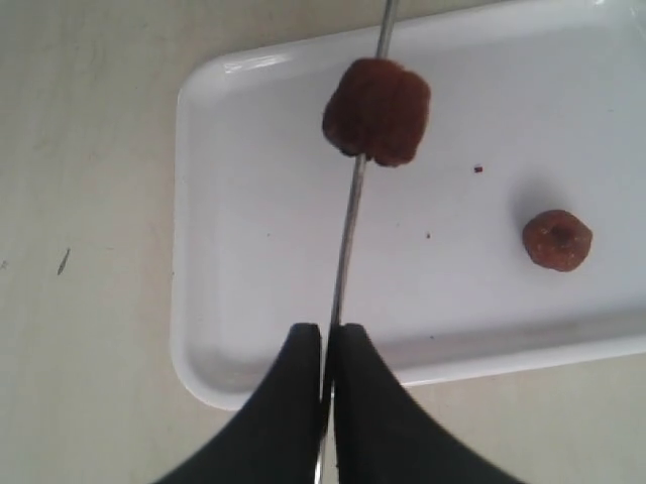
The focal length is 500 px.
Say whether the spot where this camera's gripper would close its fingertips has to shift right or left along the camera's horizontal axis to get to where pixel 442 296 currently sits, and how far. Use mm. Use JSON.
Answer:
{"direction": "right", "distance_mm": 51}

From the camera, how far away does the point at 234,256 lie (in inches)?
9.36

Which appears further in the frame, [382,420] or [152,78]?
[152,78]

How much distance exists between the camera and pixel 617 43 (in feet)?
0.868

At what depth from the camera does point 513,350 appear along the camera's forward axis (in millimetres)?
198

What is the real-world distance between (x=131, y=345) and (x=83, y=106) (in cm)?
15.6

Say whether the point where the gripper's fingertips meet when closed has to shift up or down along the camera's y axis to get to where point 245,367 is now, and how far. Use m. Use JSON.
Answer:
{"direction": "down", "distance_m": 0.028}

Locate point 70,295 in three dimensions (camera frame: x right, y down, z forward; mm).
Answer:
(-121, 35, 241)

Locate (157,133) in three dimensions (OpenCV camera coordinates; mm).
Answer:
(-92, -50, 281)

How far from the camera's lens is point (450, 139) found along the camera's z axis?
25.1 cm

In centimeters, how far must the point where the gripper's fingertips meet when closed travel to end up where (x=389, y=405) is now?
4.0

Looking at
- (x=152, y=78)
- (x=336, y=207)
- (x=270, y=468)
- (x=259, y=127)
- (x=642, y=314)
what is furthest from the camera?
(x=152, y=78)

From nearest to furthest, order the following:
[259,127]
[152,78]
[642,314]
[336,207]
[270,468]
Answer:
[270,468] → [642,314] → [336,207] → [259,127] → [152,78]

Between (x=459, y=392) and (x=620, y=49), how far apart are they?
0.198 m

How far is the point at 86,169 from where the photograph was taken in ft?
0.905

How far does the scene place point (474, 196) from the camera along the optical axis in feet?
0.771

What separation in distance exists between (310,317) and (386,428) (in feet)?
0.478

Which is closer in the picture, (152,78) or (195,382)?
(195,382)

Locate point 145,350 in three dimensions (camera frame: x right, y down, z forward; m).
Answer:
(-0.078, 0.057, 0.223)

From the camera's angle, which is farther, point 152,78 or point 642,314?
point 152,78

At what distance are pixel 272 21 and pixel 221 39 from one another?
1.31 inches

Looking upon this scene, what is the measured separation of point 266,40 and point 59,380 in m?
0.215

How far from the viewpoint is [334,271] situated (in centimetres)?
22.7

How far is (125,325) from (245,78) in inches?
5.90

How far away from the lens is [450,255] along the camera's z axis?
0.223 metres

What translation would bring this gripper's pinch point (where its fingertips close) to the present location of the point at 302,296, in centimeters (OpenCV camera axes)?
(-1.0, 0.0, 10.3)

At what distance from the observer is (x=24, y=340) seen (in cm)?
23.4
